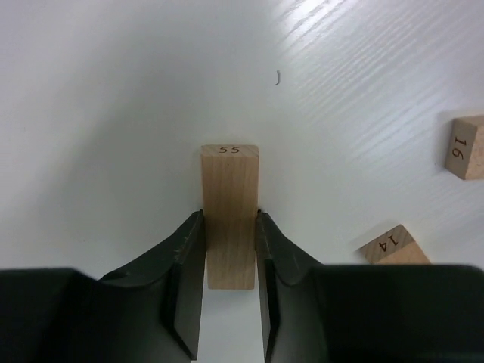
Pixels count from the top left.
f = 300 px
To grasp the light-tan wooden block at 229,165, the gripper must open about 2 cm.
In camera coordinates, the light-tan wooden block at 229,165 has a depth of 12 cm.
